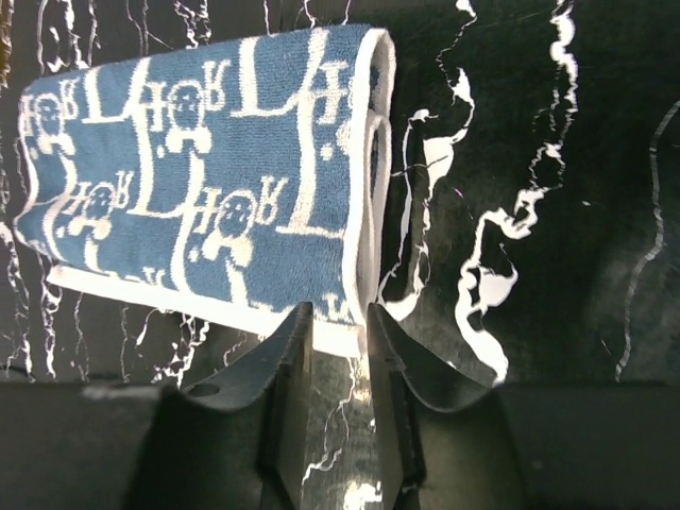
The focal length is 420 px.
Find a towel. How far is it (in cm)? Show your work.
Position in the image: (208, 180)
Endpoints: (196, 316), (209, 45)
Size in pixels = √((209 - 196)² + (316 - 45)²) = 271 px
Physical size ≈ 14.4 cm
Depth = focal length · physical size / size in pixels = 420 · 14.4 / 271 = 22.3 cm
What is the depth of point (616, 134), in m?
0.153
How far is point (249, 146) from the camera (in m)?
0.197
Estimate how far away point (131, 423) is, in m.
0.032
